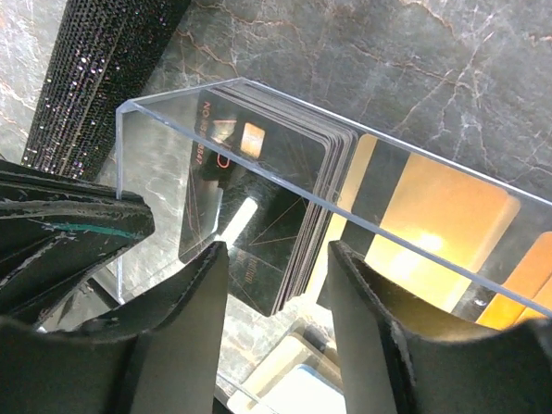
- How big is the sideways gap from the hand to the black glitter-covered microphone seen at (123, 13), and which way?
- 5.4 cm left.
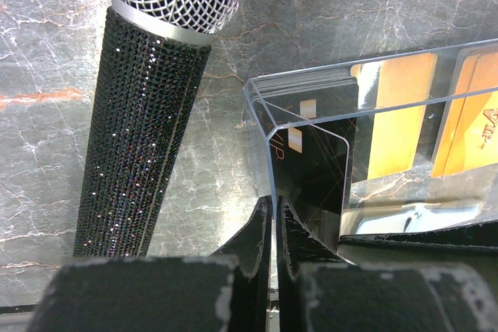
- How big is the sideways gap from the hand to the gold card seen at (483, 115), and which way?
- 13.7 cm right.
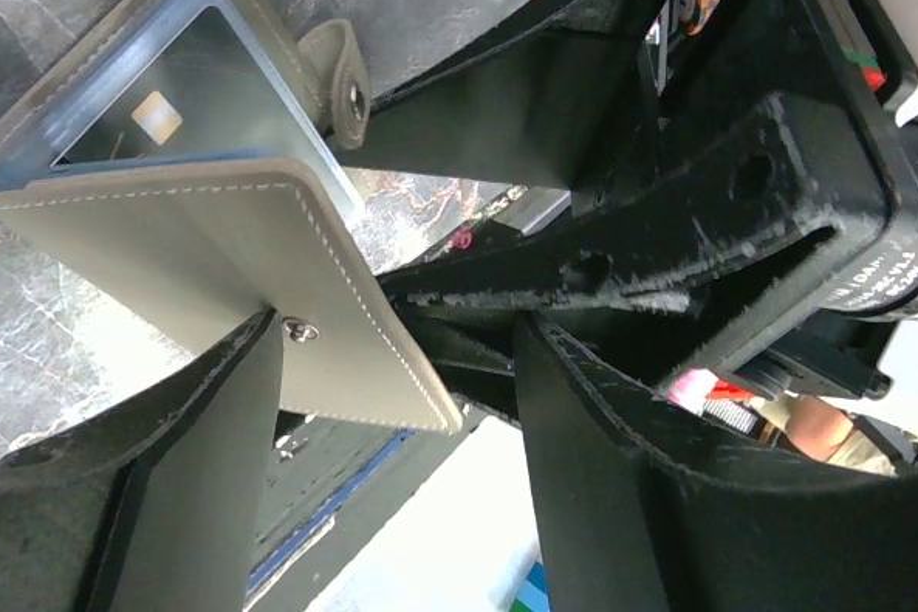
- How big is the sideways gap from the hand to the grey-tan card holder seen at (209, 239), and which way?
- 3.3 cm left.
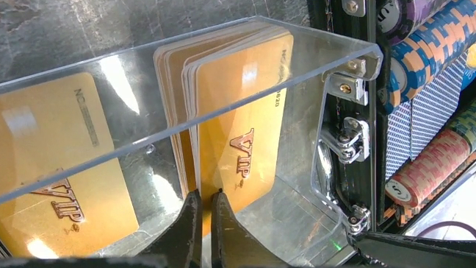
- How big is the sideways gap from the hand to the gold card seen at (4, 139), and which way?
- 6.9 cm left.
